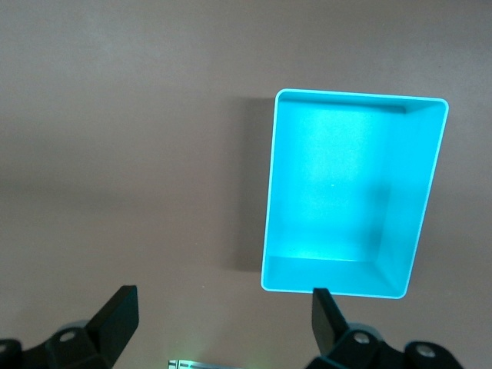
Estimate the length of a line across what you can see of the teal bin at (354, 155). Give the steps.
Physical size ≈ 25.3 cm
Opposite edges: (269, 188), (427, 200)
Size in the image = √((427 − 269)² + (200 − 188)²) = 158 px
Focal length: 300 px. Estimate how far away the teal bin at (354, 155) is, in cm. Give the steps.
Distance = focal length × physical size ÷ size in the image = 300 × 25.3 ÷ 158 = 48.0 cm
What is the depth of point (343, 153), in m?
0.529
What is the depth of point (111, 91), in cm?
51.5
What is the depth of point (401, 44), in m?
0.482
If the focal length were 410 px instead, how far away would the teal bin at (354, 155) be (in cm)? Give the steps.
Distance = focal length × physical size ÷ size in the image = 410 × 25.3 ÷ 158 = 65.7 cm
